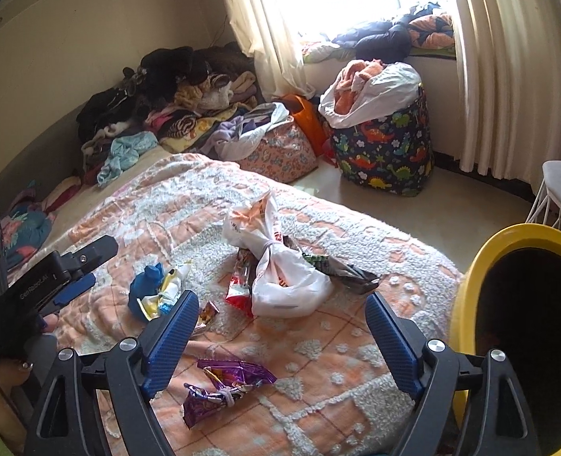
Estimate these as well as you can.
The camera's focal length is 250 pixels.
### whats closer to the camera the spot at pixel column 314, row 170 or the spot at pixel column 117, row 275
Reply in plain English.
The spot at pixel column 117, row 275 is closer.

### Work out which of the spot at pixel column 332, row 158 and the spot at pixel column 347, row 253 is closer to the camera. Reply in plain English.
The spot at pixel column 347, row 253 is closer to the camera.

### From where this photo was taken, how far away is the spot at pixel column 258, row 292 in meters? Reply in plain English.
About 0.189 m from the camera.

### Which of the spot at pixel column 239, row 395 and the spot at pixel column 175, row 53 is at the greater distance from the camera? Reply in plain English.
The spot at pixel column 175, row 53 is farther.

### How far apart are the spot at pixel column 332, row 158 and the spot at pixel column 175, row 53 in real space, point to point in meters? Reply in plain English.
Roughly 1.325 m.

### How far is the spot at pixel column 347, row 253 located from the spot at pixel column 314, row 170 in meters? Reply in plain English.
Around 1.283 m, point to point.

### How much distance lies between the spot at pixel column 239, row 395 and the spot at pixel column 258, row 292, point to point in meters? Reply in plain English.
It comes to 0.087 m.

